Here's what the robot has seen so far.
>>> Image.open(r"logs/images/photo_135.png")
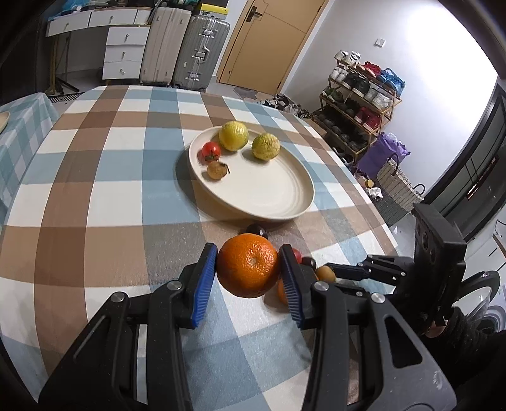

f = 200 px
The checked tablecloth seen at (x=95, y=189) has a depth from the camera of 21 centimeters.
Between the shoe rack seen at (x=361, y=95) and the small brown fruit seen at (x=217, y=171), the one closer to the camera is the small brown fruit.
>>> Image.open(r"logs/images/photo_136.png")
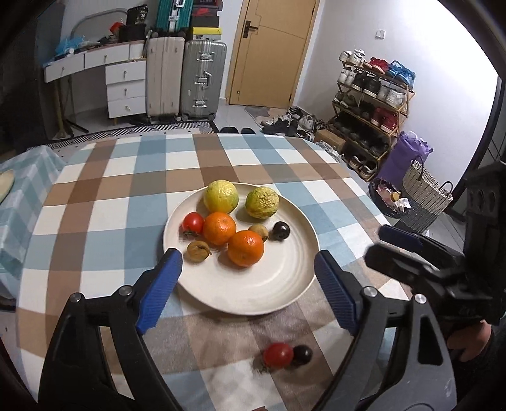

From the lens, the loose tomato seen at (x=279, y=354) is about 16 centimeters away.
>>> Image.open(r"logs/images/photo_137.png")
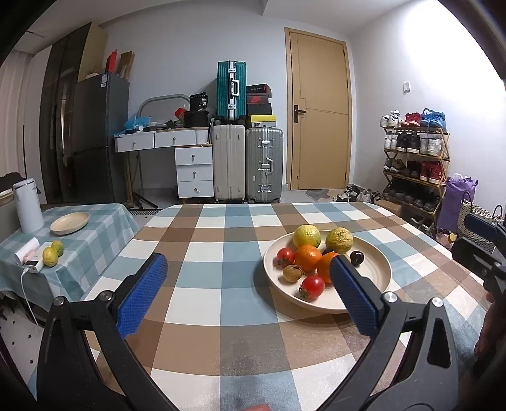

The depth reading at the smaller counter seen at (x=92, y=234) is 56 centimeters.
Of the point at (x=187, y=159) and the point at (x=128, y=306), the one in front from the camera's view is the point at (x=128, y=306).
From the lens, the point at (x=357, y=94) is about 269 centimeters away.
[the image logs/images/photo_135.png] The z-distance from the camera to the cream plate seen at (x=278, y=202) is 33 centimeters.
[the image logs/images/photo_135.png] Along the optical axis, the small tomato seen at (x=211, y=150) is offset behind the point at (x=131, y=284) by 15 centimeters.
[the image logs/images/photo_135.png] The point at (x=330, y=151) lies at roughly 63 centimeters from the camera.
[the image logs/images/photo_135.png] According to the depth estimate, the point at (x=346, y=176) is 54 centimeters from the camera.
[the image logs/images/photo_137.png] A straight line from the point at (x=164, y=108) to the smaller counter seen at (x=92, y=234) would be 224 centimeters long.
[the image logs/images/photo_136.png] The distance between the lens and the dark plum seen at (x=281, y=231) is 30 centimeters.
